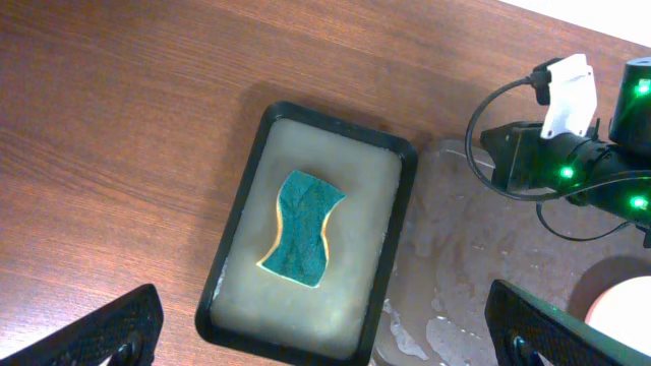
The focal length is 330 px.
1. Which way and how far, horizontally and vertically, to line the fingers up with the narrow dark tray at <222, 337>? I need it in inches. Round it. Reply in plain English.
To center the narrow dark tray on the tool axis, the gripper moves 4 in left and 9 in down.
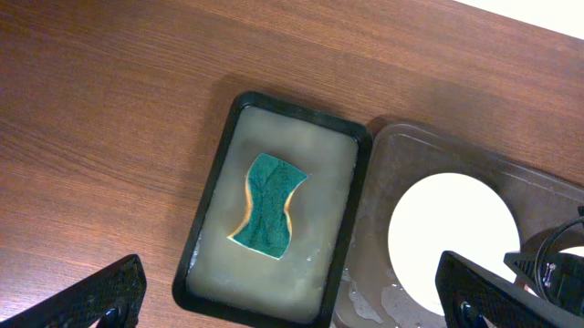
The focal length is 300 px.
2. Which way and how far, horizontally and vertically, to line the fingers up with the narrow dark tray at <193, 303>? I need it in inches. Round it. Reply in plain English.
To center the narrow dark tray at <193, 303> on the tool axis, the gripper moves 5 in left and 9 in down.
